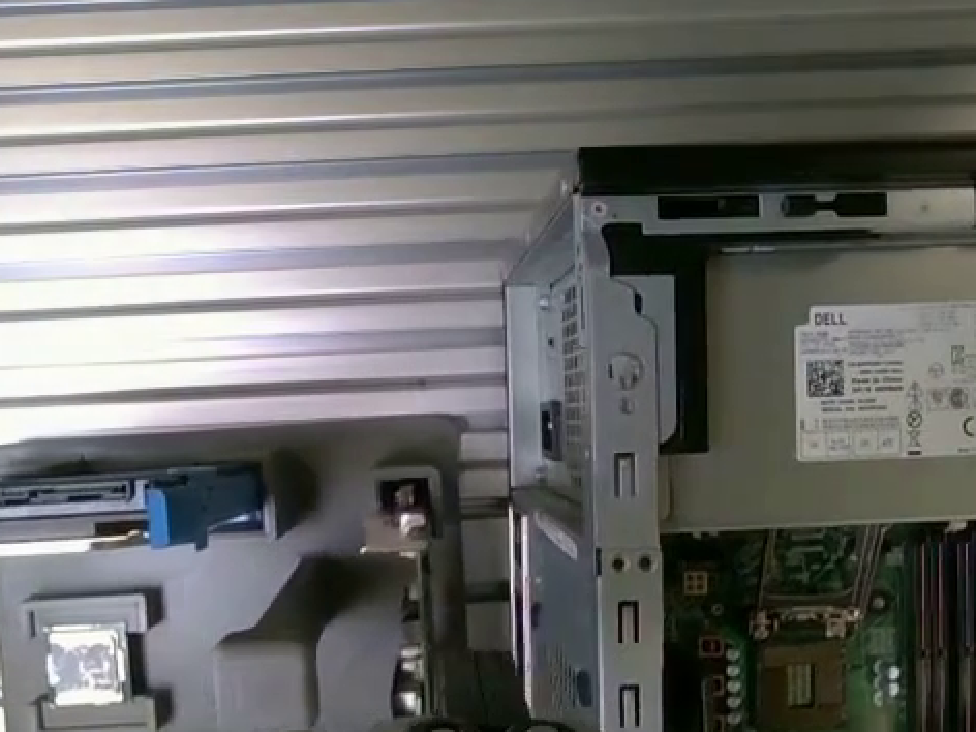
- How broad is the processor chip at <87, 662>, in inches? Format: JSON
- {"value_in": 1.4}
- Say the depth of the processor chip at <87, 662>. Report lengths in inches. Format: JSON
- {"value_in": 14.3}
